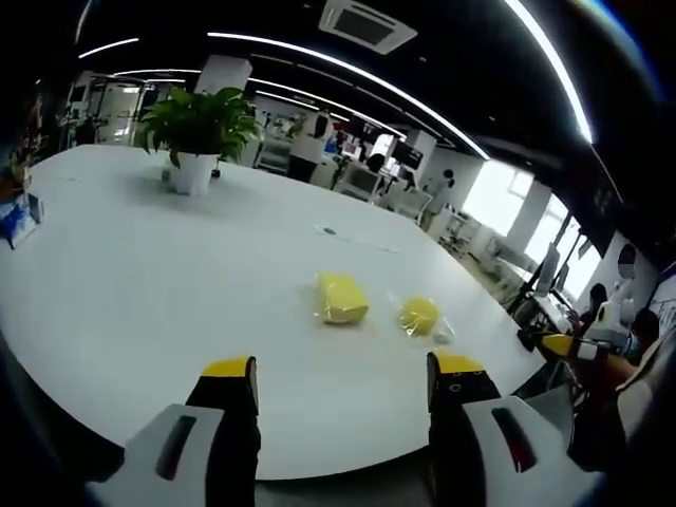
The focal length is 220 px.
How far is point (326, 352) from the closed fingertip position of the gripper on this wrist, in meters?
0.20

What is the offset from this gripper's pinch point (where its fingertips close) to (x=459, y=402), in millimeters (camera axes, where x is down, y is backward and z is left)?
(5, 64, -46)

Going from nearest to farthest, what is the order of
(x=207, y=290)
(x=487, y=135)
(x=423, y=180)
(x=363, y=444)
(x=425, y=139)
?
1. (x=363, y=444)
2. (x=207, y=290)
3. (x=487, y=135)
4. (x=425, y=139)
5. (x=423, y=180)

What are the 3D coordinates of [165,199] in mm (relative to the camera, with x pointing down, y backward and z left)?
(-151, -458, 486)

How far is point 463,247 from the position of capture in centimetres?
447.6

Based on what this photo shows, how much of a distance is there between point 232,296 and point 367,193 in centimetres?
263.1

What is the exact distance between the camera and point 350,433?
0.639 feet

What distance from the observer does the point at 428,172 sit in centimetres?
649.6

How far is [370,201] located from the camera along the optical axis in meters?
2.80

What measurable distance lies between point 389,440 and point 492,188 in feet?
19.62

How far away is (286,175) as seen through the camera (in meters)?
2.95

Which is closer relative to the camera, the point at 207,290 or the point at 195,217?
the point at 207,290

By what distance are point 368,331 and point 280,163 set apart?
3.13 meters

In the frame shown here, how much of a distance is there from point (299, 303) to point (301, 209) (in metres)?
0.47

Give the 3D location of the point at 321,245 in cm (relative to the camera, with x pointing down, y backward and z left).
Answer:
(-2.2, -58.4, 5.4)

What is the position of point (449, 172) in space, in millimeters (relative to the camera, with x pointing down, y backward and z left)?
(-1383, -3318, -1828)

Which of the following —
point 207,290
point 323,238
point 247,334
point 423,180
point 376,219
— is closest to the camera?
point 247,334

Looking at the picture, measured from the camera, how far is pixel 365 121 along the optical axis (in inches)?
124.77

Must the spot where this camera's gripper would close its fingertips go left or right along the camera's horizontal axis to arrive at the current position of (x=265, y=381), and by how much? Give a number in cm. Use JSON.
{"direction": "left", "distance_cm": 8.7}

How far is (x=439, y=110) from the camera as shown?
3.81 metres

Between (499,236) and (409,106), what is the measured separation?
12.766 ft

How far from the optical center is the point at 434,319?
41.6 cm

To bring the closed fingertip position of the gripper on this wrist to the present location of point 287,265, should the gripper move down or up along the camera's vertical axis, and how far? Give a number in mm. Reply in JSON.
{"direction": "up", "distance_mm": 27}

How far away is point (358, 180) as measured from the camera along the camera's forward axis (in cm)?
270.3

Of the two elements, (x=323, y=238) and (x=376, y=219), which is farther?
(x=376, y=219)

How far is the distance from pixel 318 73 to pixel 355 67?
1.45 metres

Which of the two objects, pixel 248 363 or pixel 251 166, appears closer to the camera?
pixel 248 363
